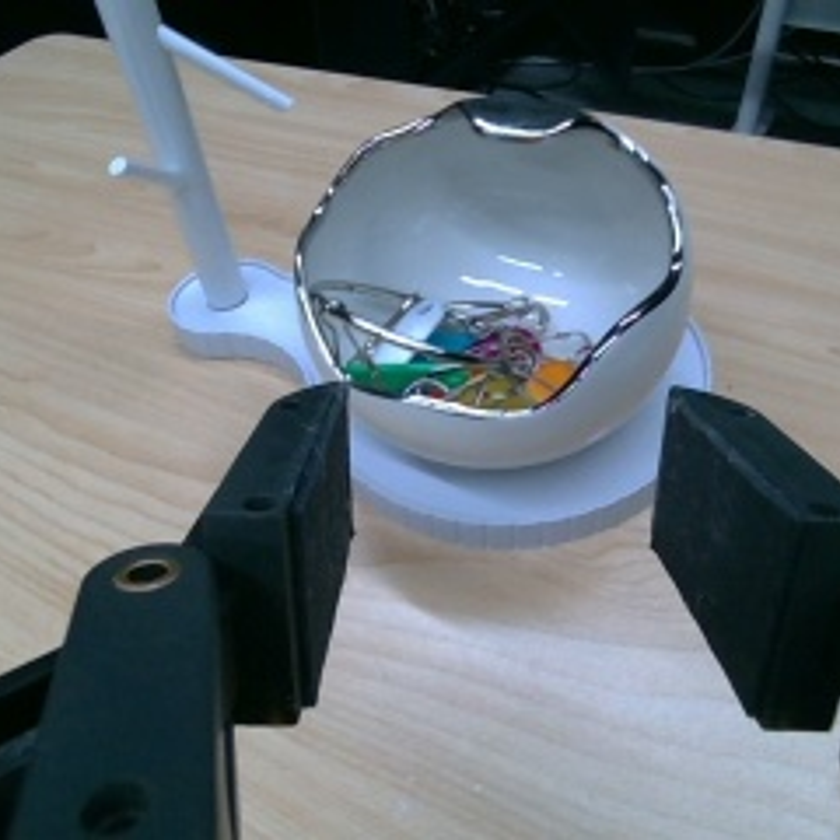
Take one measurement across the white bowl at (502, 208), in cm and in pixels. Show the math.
Real size ~ 13.0 cm
Opposite edges: (452, 105), (541, 461)
Size in the image = sqrt((541 - 452)**2 + (461 - 105)**2) = 367 px
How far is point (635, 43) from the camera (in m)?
1.784
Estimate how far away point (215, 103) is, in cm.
54.5
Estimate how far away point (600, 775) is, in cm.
22.5
